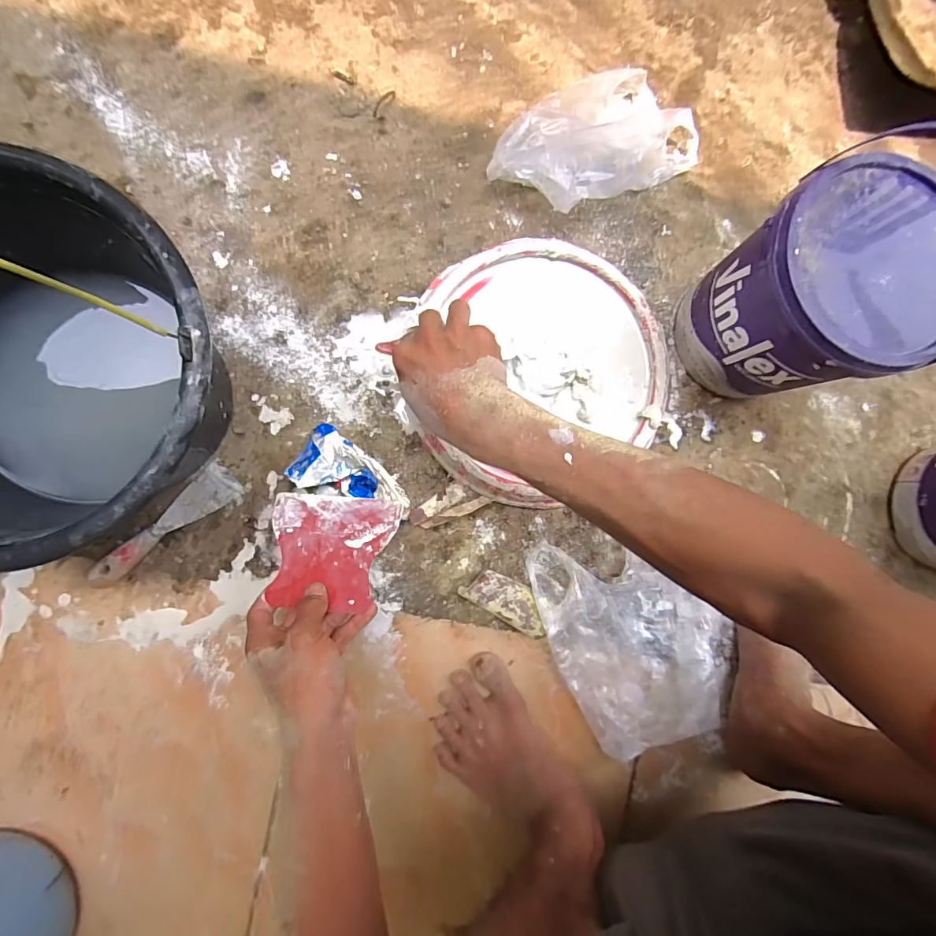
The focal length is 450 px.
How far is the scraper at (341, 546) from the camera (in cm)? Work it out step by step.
Opposite edges: (272, 520), (401, 520)
True size across the line of sight ≈ 12.4 cm
Size in pixels = 401 − 272 = 129 px
Depth = focal length × true size ÷ size in pixels = 450 × 12.4 ÷ 129 = 43.3 cm
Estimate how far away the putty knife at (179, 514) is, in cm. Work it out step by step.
Opposite edges: (89, 581), (232, 474)
True size across the line of sight ≈ 19.1 cm
Size in pixels = √((232 − 89)² + (581 − 474)²) = 179 px
Depth = focal length × true size ÷ size in pixels = 450 × 19.1 ÷ 179 = 48.0 cm
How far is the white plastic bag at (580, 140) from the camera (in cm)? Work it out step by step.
Opposite edges: (487, 173), (692, 112)
True size across the line of sight ≈ 24.8 cm
Size in pixels = √((692 − 487)² + (173 − 112)²) = 214 px
Depth = focal length × true size ÷ size in pixels = 450 × 24.8 ÷ 214 = 52.1 cm
